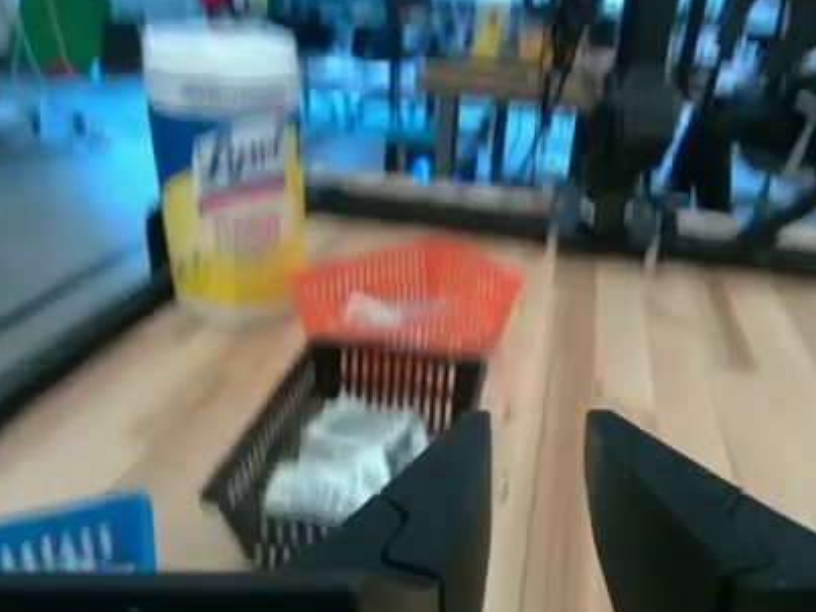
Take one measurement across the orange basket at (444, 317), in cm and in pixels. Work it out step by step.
Real size ≈ 16.9 cm
Edges: (299, 277), (513, 305)
Size in pixels = √((513 − 299)² + (305 − 277)²) = 216 px
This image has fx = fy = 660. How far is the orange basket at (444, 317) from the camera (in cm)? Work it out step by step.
Distance from the camera = focal length × real size ÷ size in pixels = 660 × 16.9 ÷ 216 = 51.6 cm
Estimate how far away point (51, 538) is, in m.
0.27
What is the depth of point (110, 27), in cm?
449.5
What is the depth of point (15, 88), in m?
4.29
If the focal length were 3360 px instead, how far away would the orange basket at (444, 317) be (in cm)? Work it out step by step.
Distance from the camera = focal length × real size ÷ size in pixels = 3360 × 16.9 ÷ 216 = 262.9 cm
